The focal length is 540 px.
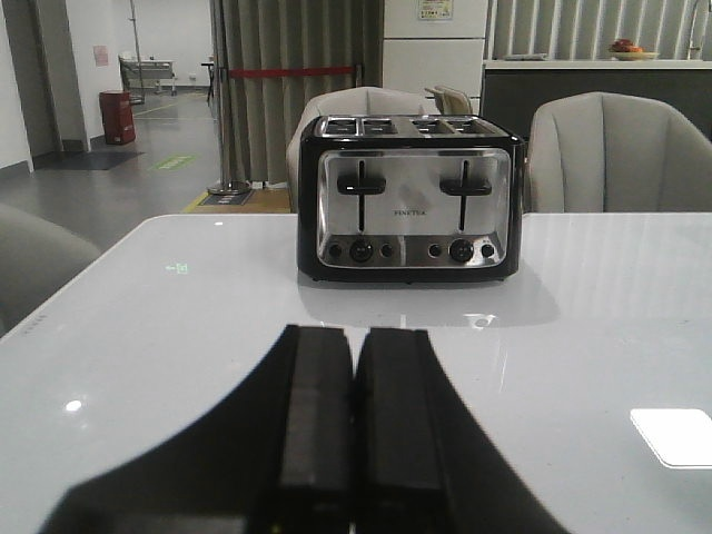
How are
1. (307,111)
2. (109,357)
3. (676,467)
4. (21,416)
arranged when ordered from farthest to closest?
(307,111), (109,357), (21,416), (676,467)

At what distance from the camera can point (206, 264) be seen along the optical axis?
72.2 centimetres

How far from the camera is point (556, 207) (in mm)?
1337

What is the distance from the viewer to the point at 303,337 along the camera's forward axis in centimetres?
10.9

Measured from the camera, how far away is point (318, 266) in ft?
2.086

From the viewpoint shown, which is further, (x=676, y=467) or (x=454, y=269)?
(x=454, y=269)

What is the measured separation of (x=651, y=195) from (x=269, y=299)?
1.147m

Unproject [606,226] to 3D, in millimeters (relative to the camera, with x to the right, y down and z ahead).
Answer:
(398, -25, 875)

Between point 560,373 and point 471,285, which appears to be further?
point 471,285

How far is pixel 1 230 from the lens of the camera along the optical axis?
66.5cm

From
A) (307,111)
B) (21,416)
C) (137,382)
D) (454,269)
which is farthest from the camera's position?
(307,111)

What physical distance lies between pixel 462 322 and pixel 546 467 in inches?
8.26

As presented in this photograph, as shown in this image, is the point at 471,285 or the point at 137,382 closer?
the point at 137,382

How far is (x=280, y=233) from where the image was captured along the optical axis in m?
0.847

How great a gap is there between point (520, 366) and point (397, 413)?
1.410 feet

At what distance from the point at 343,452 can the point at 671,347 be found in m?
0.534

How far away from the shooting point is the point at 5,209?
0.690 metres

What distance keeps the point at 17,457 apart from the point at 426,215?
0.436 meters

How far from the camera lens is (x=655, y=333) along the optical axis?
1.780 feet

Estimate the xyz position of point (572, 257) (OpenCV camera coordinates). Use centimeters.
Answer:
(29.4, 2.1, 74.8)

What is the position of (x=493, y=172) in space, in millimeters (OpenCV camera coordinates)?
(152, -77, 607)

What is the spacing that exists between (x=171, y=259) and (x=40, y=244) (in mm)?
159

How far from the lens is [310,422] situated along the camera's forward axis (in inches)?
3.27
